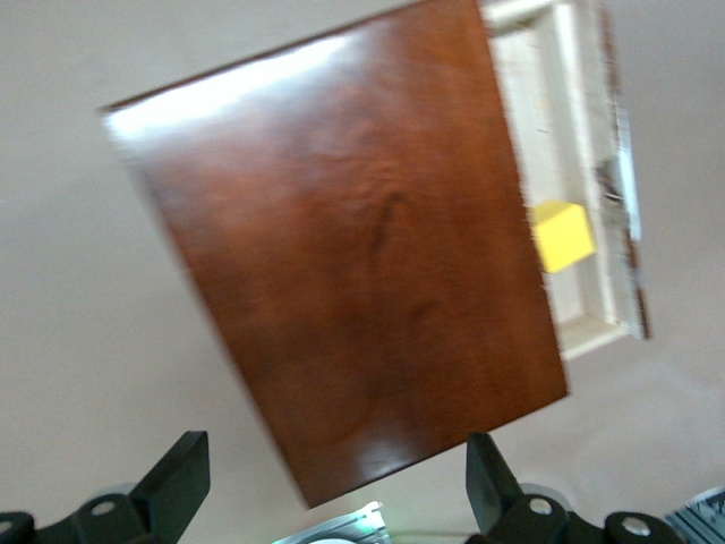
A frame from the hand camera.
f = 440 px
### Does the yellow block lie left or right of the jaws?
right

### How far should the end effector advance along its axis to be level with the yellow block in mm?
257 millimeters

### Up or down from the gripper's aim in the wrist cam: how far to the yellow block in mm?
up by 82 millimeters

